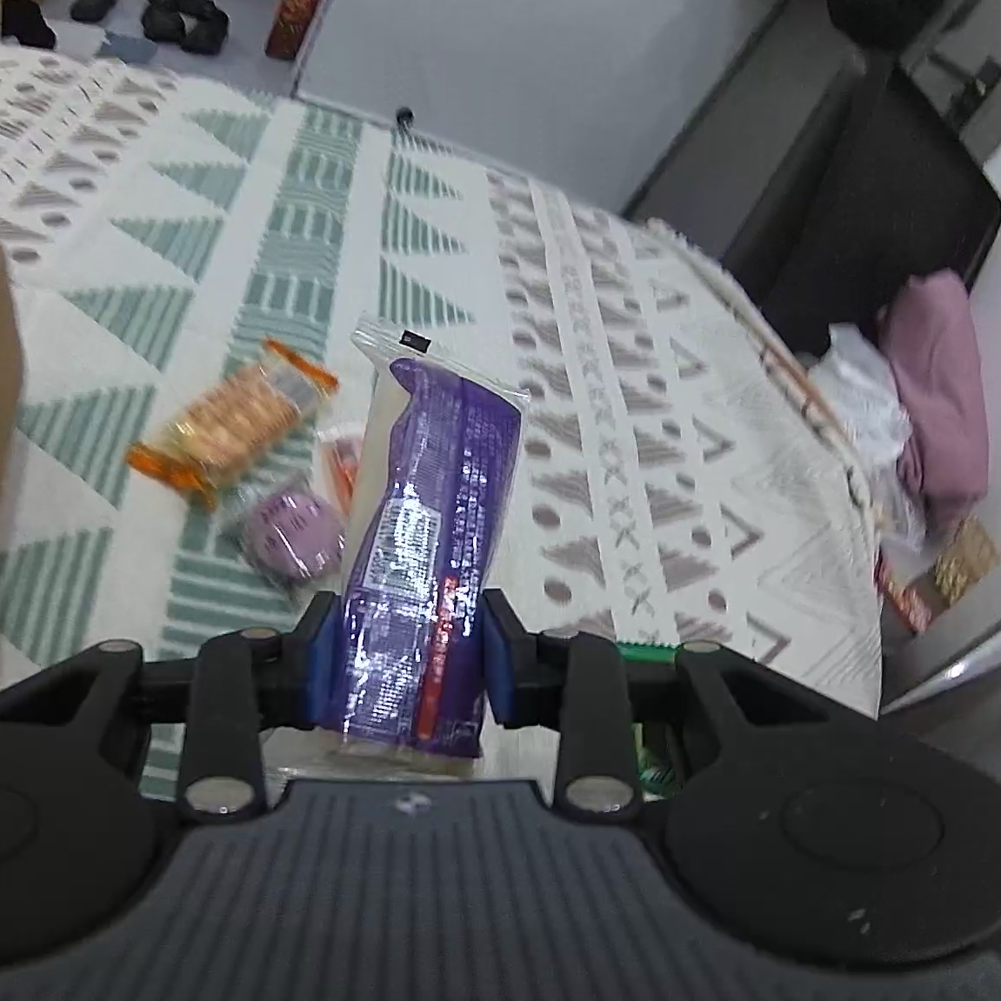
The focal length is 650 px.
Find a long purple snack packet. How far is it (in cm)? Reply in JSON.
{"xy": [409, 684], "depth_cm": 12.6}
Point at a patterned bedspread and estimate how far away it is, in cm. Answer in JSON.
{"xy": [172, 221], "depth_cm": 38.5}
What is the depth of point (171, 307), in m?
0.339
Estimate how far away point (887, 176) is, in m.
0.545
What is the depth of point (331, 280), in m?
0.405
